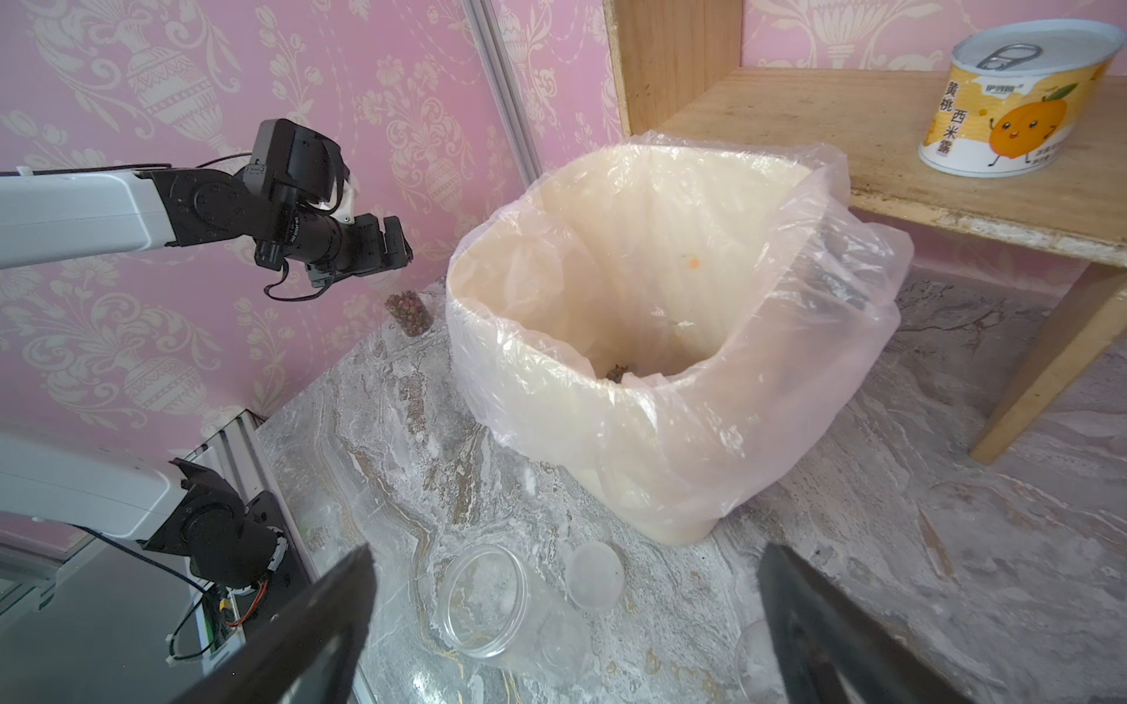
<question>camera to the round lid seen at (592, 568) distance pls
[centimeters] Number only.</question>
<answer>38.0</answer>
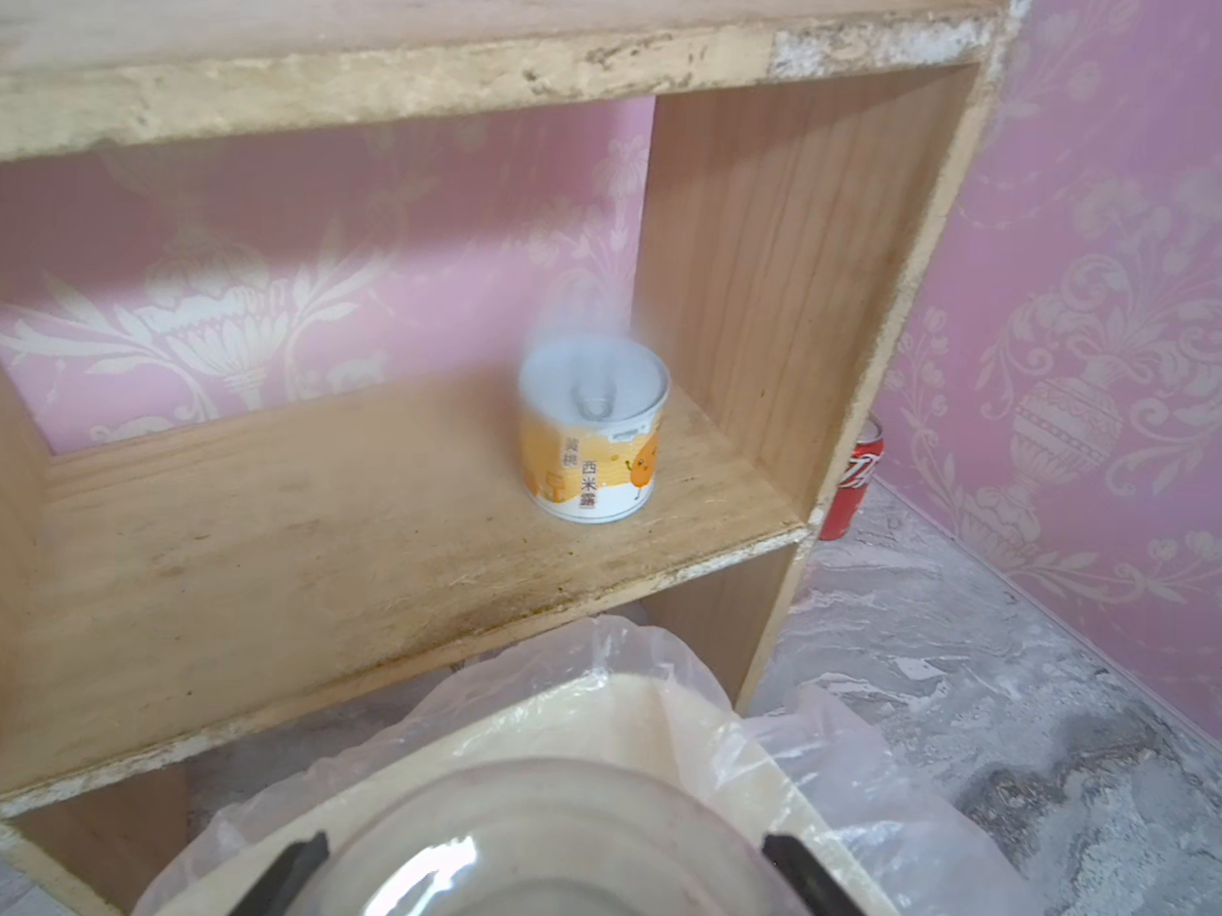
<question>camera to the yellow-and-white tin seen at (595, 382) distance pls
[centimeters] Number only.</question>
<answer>32.7</answer>
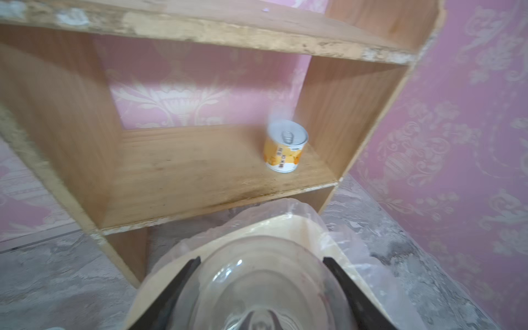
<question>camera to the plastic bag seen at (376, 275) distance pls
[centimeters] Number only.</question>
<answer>19.2</answer>
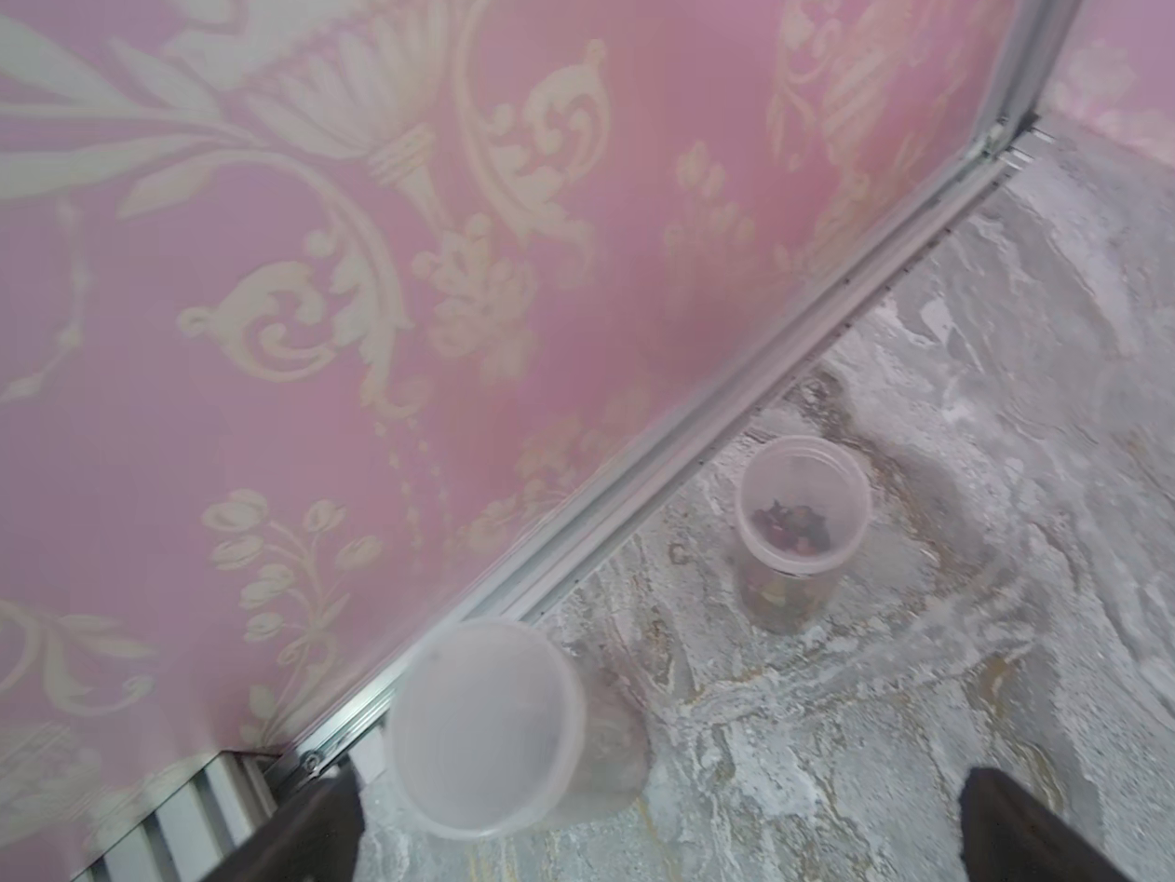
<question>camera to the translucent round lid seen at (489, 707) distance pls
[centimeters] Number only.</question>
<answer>17.7</answer>
